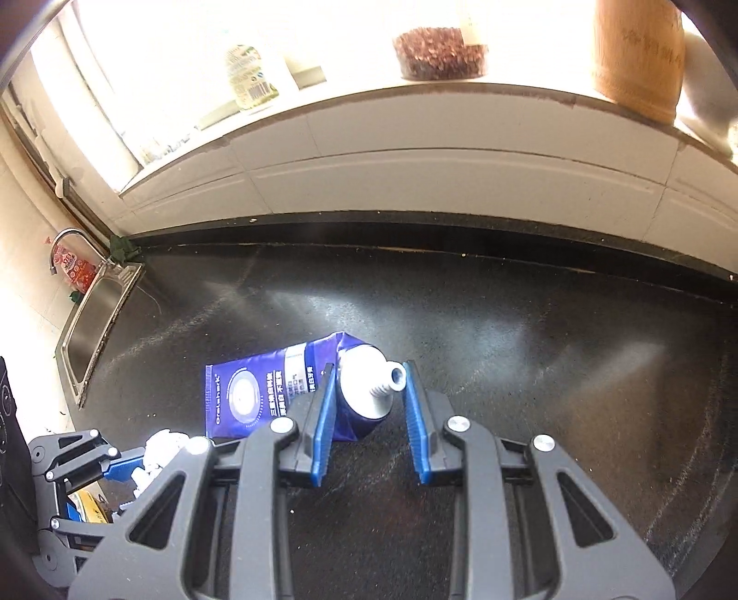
Q1. Please tell me the depth of the surface at (185,321) as seen from the camera. Roughly is fine.
A1. roughly 36 centimeters

Q2. depth from camera for the surface at (165,222)
Roughly is fine.
A2. roughly 46 centimeters

Q3. How far into the scene is the surface at (594,383), counting from the camera? Roughly is fine.
A3. roughly 18 centimeters

Q4. Find the real distance, not the image one, between the surface at (496,328) and the surface at (594,383). Roughly is fine.
A4. roughly 11 centimeters

Q5. Between the surface at (496,328) and the surface at (412,513), which is further from where the shot was taken?
A5. the surface at (496,328)

